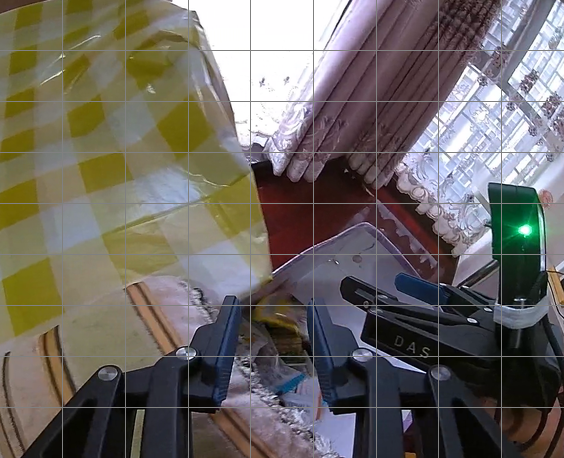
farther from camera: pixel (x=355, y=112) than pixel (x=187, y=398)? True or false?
True
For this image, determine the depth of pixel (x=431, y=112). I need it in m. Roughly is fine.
1.25
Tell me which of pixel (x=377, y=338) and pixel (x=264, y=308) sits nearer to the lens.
pixel (x=377, y=338)
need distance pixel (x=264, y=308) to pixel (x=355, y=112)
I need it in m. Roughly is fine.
1.04
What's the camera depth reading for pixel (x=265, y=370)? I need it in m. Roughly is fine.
0.27
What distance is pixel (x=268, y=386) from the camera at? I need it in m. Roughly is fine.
0.26
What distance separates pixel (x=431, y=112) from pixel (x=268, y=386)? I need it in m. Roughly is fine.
1.57
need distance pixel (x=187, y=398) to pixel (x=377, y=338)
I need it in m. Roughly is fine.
0.10
